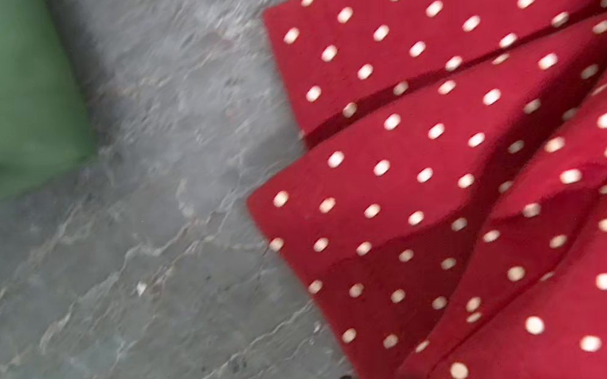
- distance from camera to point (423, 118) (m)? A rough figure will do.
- It's 0.11 m away.
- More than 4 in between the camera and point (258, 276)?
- Yes
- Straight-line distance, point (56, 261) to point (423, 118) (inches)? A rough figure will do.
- My estimate is 5 in.
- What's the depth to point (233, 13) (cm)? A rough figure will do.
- Somewhere near 15 cm.
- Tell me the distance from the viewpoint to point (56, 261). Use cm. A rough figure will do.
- Its depth is about 16 cm.
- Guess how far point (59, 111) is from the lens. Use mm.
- Maybe 141 mm.
